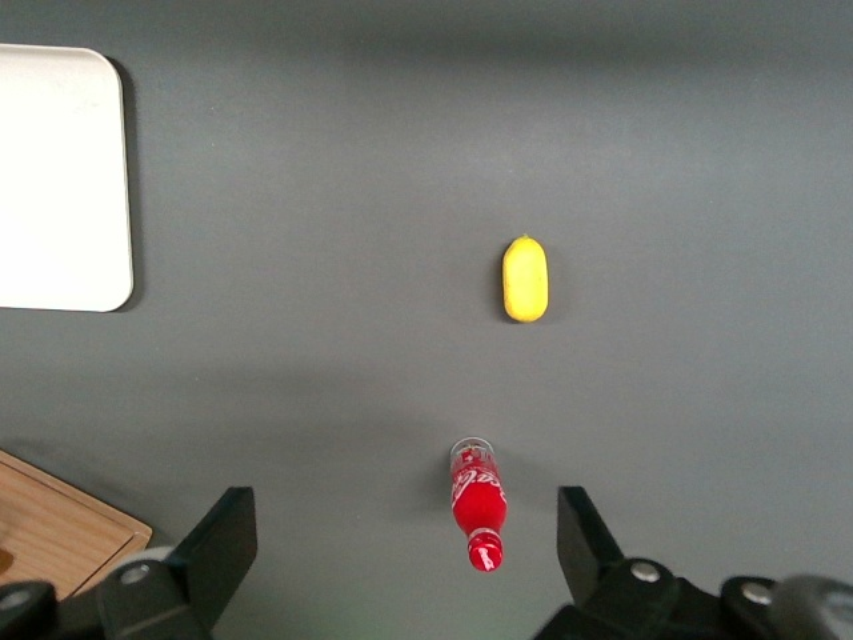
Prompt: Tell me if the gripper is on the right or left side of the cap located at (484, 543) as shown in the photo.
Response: Left

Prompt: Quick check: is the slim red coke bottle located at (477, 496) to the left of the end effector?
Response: No

